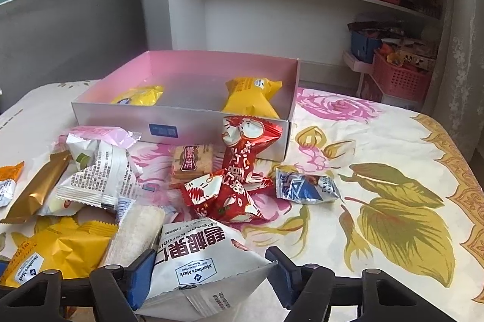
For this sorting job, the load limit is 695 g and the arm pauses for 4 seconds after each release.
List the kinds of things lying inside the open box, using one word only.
Packets
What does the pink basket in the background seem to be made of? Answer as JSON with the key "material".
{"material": "plastic"}
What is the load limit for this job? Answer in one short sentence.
The load limit is 695 g.
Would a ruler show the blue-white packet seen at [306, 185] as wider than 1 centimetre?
Yes.
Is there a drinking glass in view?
No, there is no drinking glass in view.
